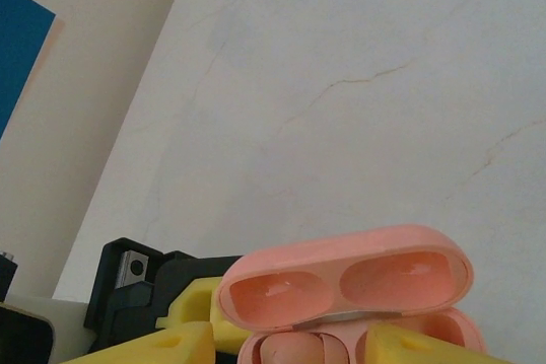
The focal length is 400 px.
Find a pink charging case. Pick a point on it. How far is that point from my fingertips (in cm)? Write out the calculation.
Where the fingertips would meet: at (290, 342), depth ~ 9.4 cm
Pink charging case: at (309, 298), depth ~ 9.6 cm
Ahead = object depth - fingertip depth = 9.6 - 9.4 = 0.2 cm
Right of the fingertips ~ 0.4 cm
Down from the fingertips ~ -1.0 cm
Total distance = sqrt(ahead**2 + right**2 + down**2) = sqrt(0.2**2 + 0.4**2 + (-1.0)**2) = 1.1 cm
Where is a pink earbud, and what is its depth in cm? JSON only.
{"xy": [301, 362], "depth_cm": 9.4}
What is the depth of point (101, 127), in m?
0.673
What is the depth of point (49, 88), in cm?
60.9
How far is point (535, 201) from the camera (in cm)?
21.9
